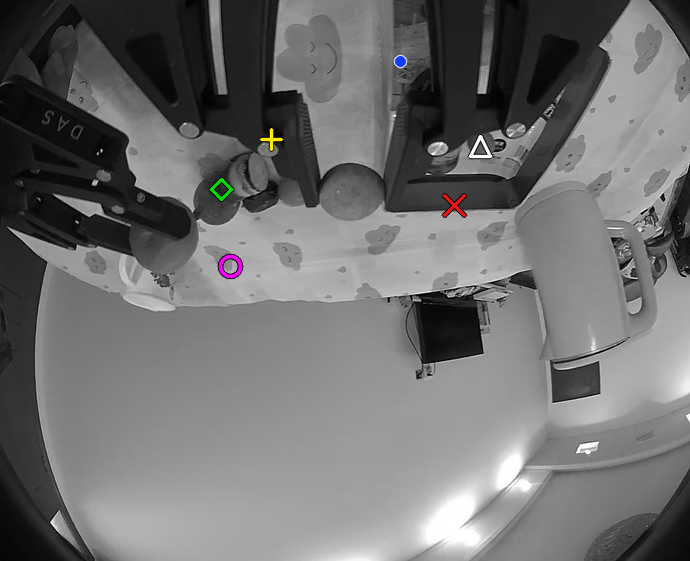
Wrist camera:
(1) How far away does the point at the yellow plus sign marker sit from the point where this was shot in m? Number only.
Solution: 0.07
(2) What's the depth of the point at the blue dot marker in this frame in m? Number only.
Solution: 0.14
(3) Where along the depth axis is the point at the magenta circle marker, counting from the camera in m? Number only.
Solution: 0.42
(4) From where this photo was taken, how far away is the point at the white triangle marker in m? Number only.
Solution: 0.19
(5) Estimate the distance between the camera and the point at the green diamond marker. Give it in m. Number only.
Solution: 0.21
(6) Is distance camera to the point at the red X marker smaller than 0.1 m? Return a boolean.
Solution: false
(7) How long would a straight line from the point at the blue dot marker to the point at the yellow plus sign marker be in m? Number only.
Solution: 0.13
